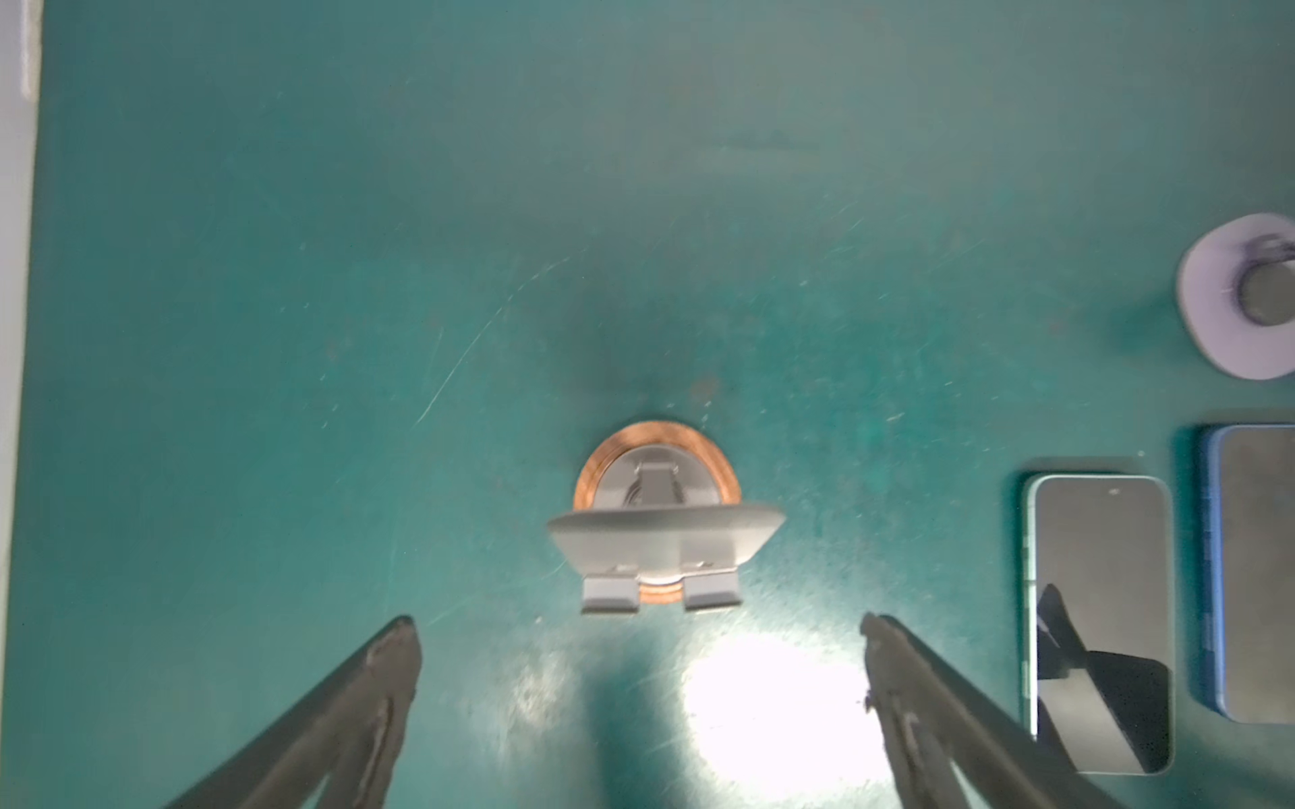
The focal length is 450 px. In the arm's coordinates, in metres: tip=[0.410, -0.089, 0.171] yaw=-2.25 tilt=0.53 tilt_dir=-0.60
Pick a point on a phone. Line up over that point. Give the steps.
Phone: at (1099, 520)
Going straight down, the gripper lands at: (649, 507)
Gap right in the picture ≈ 0.241 m
Gap up in the picture ≈ -0.006 m
Picture right, in the arm's axes = (cos(yaw), sin(yaw)) = (cos(-2.25), sin(-2.25)) = (-0.628, -0.778)
Picture up, in the arm's axes = (-sin(yaw), cos(yaw)) = (0.778, -0.628)
Move = gap right × picture right + gap up × picture up = 0.241 × (-0.628, -0.778) + (-0.006) × (0.778, -0.628) = (-0.156, -0.184) m
Target = tip + move = (0.410, -0.089) + (-0.156, -0.184) = (0.254, -0.273) m
Length of the move = √((-0.156)² + (-0.184)²) = 0.241 m
Already lined up (within 0.02 m)? 0.241 ≥ 0.02, so no
